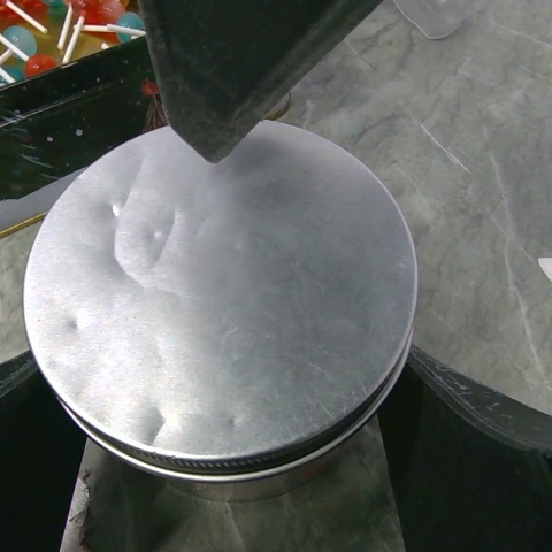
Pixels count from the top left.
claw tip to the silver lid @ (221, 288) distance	5.3cm
